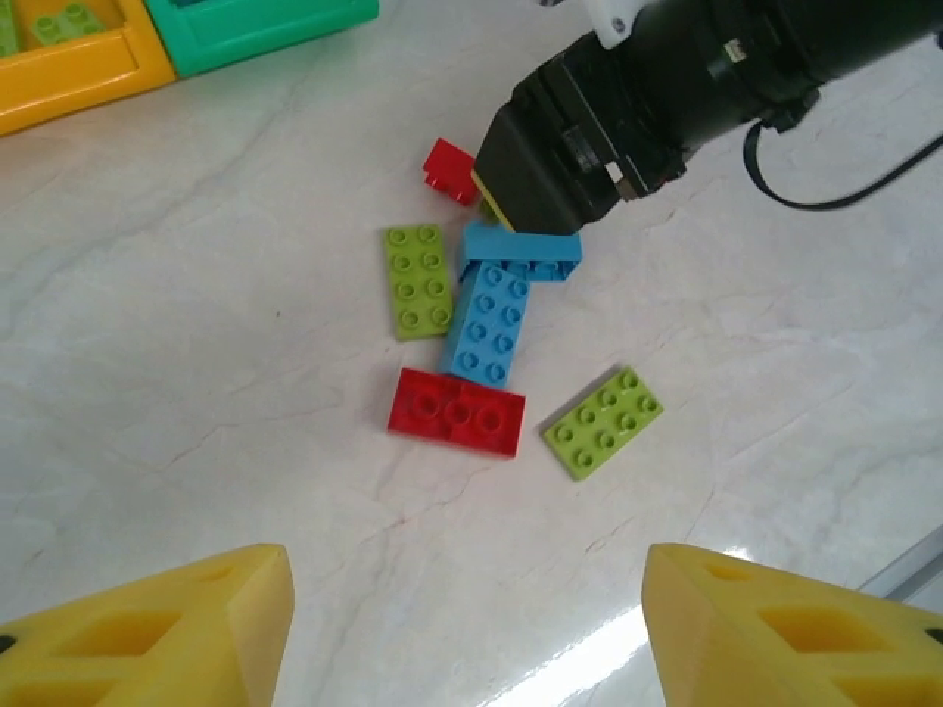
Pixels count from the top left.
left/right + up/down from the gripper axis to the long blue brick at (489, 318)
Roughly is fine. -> 14 millimeters right, 42 millimeters down
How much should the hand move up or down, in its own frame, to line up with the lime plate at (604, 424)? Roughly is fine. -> 95 millimeters down
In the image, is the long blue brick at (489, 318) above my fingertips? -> yes
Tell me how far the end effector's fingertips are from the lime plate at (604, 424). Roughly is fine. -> 226 millimeters
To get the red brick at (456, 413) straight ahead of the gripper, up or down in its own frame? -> down
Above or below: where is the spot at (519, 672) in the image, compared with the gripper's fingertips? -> below
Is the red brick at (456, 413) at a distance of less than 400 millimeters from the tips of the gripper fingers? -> yes
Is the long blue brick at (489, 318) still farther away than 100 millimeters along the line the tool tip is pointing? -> yes
